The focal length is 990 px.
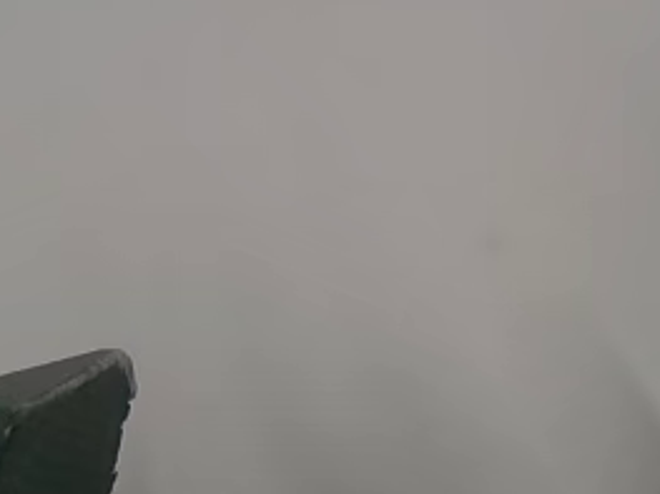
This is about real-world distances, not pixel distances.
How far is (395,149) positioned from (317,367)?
0.04m

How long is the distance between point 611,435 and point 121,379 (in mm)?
68

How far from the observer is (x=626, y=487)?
4.92 inches

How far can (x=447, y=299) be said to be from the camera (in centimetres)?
14.7

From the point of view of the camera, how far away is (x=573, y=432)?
0.13m

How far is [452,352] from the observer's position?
0.14 m

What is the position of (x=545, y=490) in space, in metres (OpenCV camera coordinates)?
(0.028, 0.032, 0.127)

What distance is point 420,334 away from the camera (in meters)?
0.14

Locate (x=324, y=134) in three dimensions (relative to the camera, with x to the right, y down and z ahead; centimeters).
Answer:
(0.0, -1.9, 17.2)

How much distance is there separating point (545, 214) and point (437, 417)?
0.127 ft

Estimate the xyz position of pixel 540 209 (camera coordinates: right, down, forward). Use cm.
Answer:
(3.3, -0.6, 15.4)

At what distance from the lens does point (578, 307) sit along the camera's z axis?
14.2 cm

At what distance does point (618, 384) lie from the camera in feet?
0.44

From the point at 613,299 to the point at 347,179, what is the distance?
48 millimetres

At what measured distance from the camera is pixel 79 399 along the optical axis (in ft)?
0.28

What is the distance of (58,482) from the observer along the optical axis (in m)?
0.08
